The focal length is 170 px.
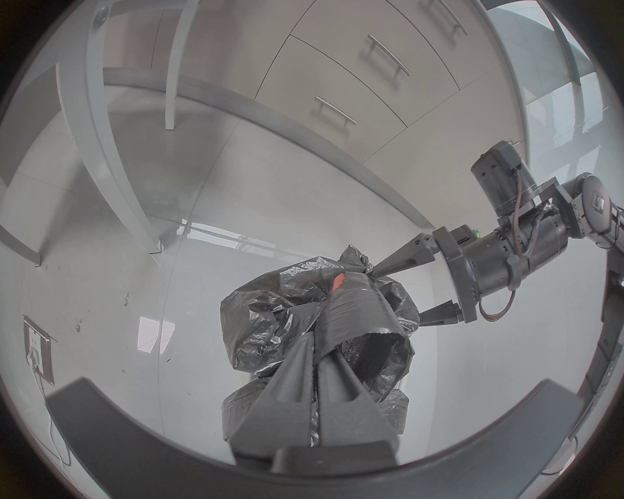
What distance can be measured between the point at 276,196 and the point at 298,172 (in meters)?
0.15

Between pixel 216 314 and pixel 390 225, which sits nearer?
pixel 216 314

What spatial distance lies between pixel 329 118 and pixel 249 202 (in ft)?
1.23

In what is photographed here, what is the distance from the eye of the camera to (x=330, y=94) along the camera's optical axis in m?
0.38

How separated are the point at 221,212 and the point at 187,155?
20.2cm

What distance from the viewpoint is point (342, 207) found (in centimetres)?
64.0

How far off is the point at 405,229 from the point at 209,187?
3.329 ft

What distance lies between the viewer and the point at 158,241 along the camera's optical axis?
0.26 meters

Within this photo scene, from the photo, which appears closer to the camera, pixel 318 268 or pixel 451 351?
pixel 318 268

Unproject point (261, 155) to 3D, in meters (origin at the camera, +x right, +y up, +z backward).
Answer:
(-0.166, 0.303, -0.487)

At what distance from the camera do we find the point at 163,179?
0.30 meters

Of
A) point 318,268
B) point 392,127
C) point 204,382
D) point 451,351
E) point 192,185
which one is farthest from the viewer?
point 451,351

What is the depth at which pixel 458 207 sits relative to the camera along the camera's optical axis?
0.76 metres

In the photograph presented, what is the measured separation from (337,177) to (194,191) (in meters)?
0.55

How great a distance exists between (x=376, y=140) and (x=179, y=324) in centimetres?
76.6

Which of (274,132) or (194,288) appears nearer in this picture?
(194,288)

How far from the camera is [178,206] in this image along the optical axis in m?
0.31

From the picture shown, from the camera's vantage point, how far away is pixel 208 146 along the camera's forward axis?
38.9 centimetres

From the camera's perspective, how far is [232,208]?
0.39 metres

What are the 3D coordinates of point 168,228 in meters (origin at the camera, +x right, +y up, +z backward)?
(-0.308, 0.045, -0.290)

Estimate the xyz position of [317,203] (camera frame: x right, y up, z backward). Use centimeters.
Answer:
(1.6, 16.0, -56.7)

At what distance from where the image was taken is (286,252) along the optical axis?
1.458 feet

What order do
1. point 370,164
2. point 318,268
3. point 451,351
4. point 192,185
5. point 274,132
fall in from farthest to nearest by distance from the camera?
point 451,351
point 370,164
point 274,132
point 192,185
point 318,268
